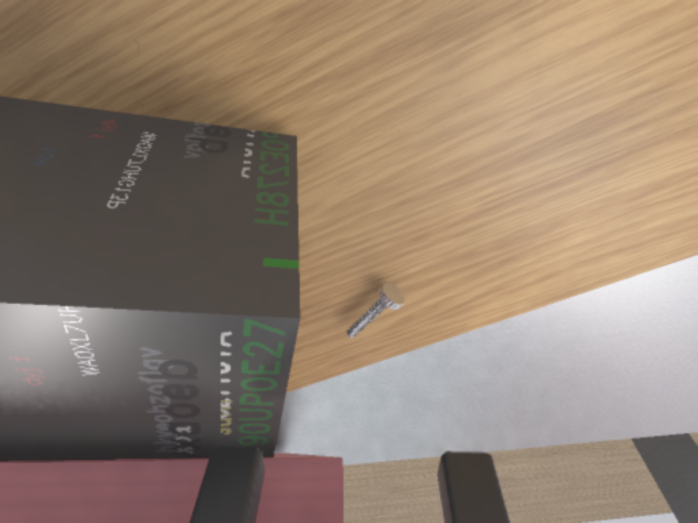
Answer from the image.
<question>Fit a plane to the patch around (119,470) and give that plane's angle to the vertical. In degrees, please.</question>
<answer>24 degrees</answer>
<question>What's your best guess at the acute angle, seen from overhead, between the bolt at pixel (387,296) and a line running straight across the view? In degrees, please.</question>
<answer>54 degrees</answer>
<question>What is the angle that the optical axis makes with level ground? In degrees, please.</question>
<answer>46 degrees</answer>
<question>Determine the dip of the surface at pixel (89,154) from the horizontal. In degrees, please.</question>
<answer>90 degrees</answer>
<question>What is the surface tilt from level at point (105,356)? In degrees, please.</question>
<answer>0 degrees</answer>
